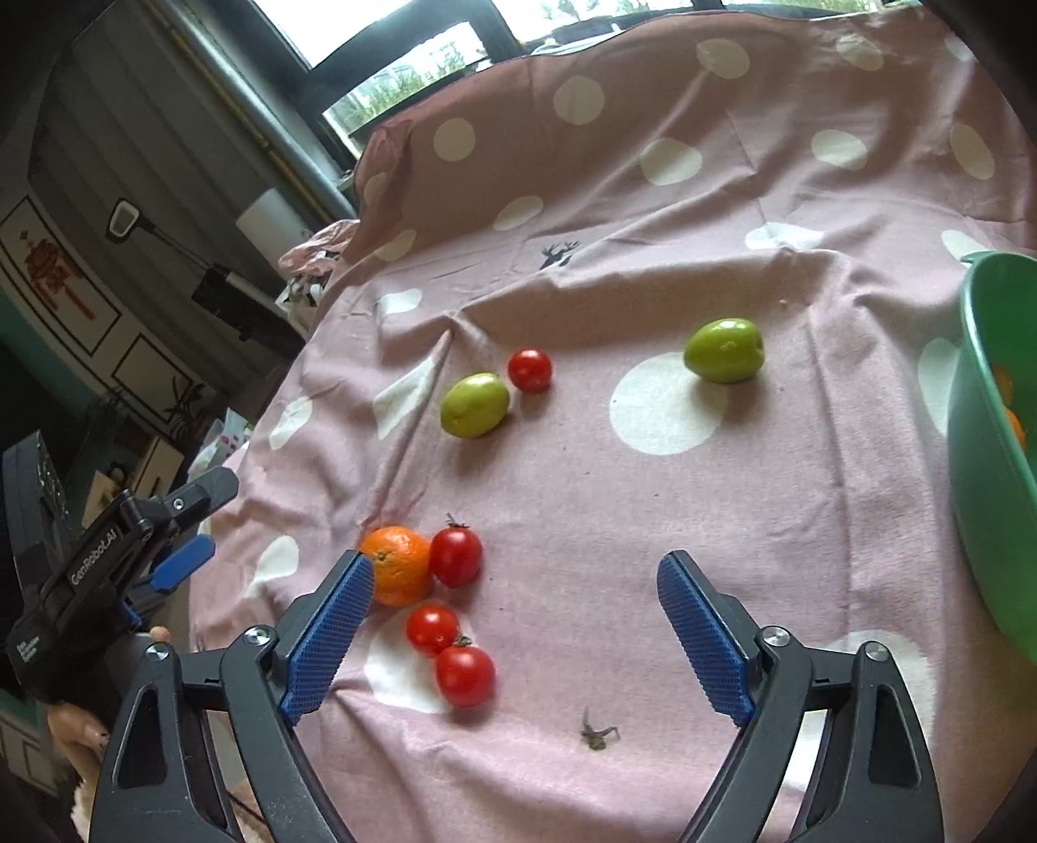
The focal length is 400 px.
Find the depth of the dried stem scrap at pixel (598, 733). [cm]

12.9 cm.

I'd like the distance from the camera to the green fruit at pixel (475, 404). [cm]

Roughly 23.7 cm from the viewpoint.

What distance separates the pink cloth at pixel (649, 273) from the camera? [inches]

About 9.0 in from the camera.

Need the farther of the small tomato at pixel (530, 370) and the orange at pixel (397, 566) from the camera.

The small tomato is further away.

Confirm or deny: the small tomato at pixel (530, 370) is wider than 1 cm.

Yes.

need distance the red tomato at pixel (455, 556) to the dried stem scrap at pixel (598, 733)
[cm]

That's roughly 10.8 cm.

